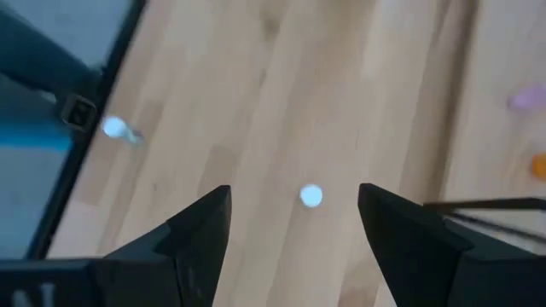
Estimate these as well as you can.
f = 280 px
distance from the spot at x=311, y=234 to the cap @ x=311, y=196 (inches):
3.2
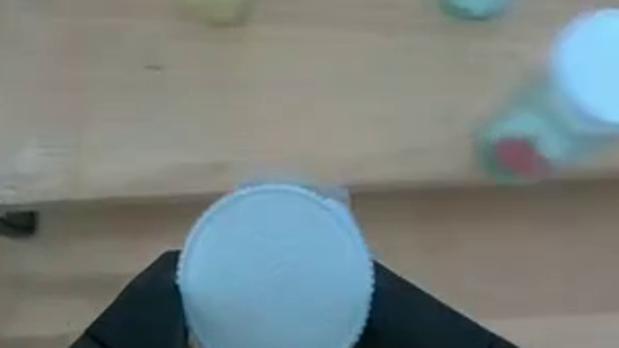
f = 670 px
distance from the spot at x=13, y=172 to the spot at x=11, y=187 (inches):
0.2
